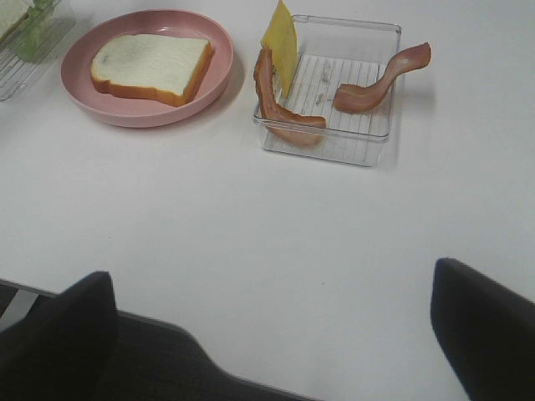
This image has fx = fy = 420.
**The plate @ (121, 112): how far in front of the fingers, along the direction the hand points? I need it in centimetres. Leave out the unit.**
37.3

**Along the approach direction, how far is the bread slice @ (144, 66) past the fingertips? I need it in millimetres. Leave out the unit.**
406

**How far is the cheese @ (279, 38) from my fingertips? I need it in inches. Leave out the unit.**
14.9

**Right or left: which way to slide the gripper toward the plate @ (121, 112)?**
left

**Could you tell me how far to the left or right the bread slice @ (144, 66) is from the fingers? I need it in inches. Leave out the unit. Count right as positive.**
-5.3

